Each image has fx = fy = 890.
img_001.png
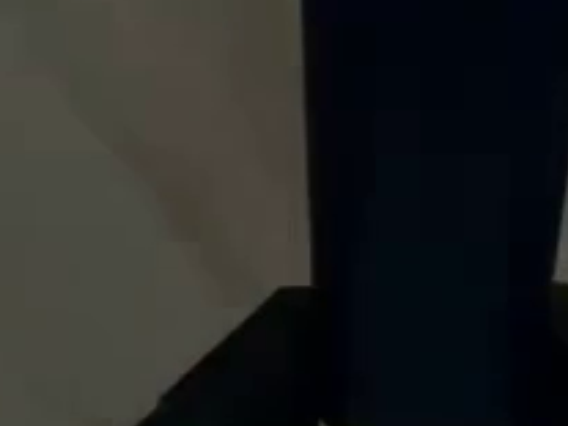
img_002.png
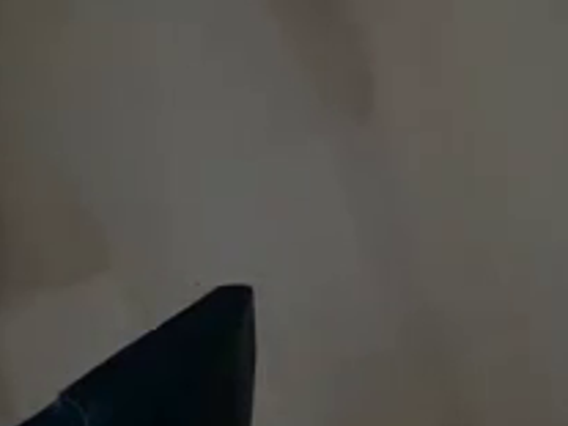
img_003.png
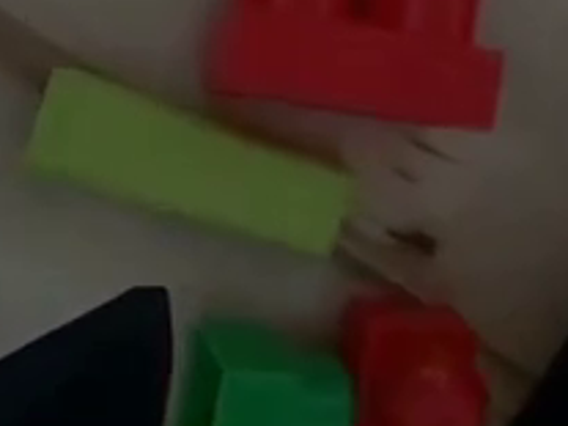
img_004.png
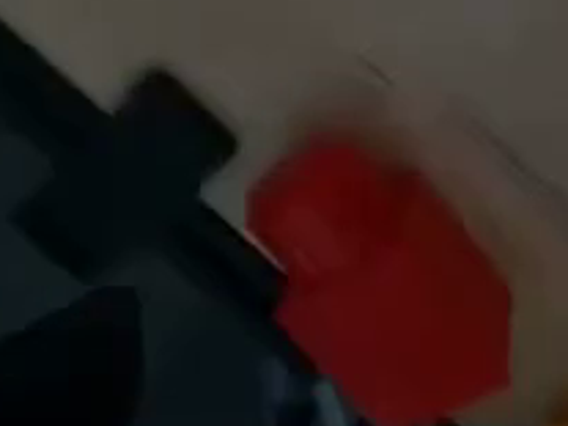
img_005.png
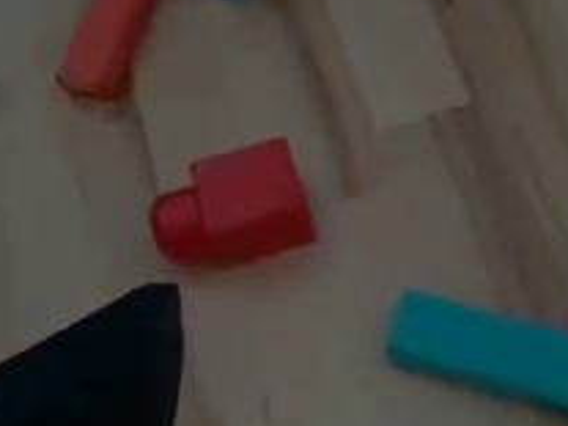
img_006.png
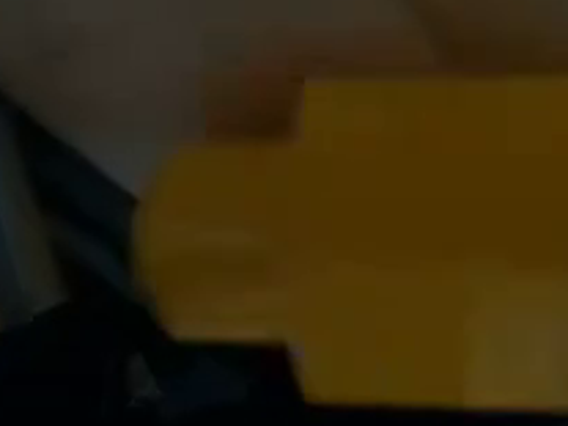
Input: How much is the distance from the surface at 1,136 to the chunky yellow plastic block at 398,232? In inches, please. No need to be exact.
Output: About 2 inches
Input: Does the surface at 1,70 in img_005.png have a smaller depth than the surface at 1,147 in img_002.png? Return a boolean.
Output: False
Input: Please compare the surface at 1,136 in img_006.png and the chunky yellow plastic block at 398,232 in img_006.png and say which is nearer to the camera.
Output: The chunky yellow plastic block at 398,232 in img_006.png
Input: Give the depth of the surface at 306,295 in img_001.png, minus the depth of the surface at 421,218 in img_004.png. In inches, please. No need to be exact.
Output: -3 inches
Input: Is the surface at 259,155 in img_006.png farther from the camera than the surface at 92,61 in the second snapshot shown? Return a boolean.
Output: False
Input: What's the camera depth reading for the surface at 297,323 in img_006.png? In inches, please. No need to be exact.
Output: About 4 inches
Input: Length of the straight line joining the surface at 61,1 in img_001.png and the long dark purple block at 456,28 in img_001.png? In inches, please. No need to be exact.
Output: About 5 inches
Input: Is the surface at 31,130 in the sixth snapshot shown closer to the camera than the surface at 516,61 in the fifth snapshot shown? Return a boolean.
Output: True
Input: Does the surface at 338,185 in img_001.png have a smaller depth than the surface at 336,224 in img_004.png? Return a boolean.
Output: True
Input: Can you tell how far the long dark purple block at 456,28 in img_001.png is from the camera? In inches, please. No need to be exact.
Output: About 3 inches
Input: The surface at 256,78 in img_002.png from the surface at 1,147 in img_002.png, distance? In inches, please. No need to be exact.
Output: About 3 inches
